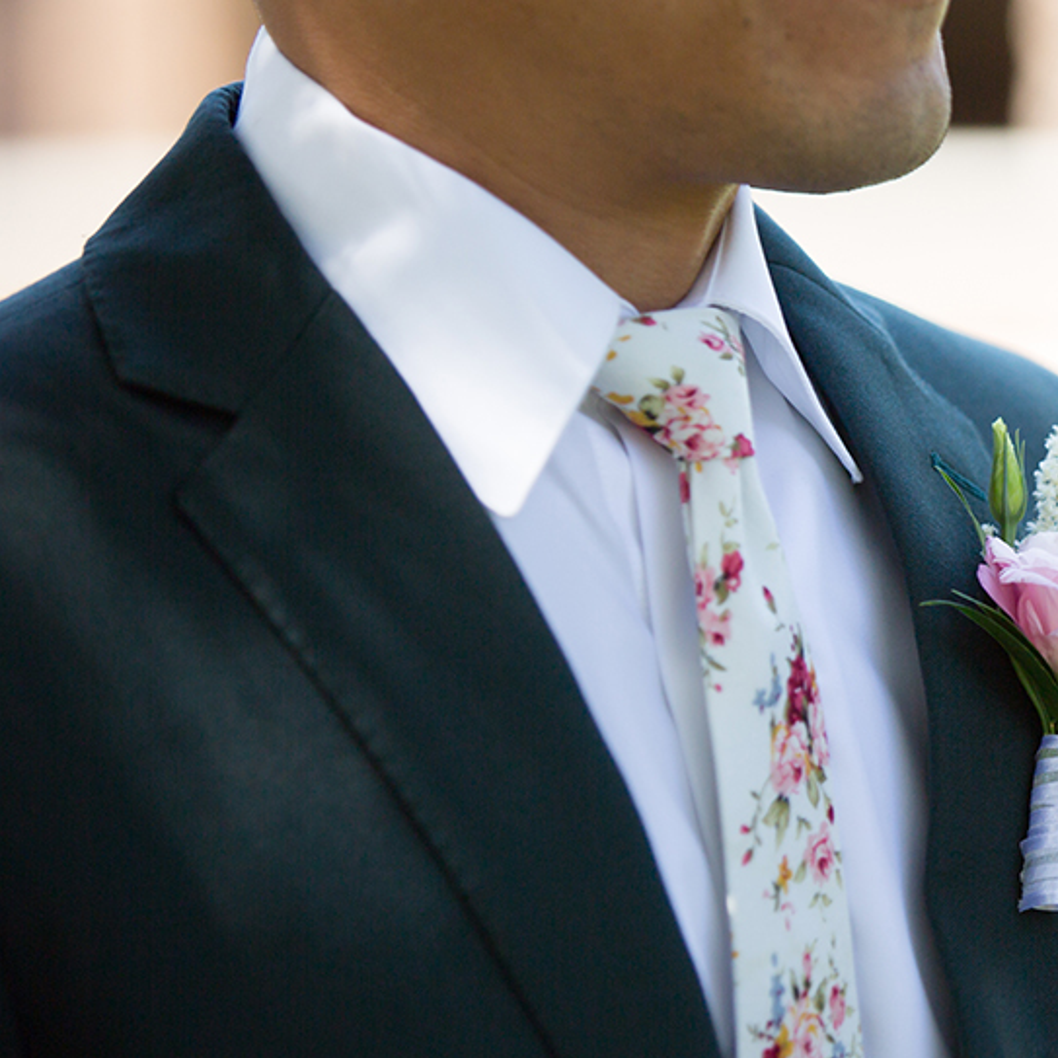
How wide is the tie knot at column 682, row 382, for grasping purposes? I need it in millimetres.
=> around 32 millimetres
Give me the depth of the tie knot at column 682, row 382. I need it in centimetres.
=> around 62.7 centimetres
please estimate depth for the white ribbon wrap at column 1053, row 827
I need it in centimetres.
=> around 64.6 centimetres
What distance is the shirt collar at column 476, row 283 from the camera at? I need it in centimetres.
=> around 61.2 centimetres
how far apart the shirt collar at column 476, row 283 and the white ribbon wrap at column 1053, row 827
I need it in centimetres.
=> around 17.6 centimetres
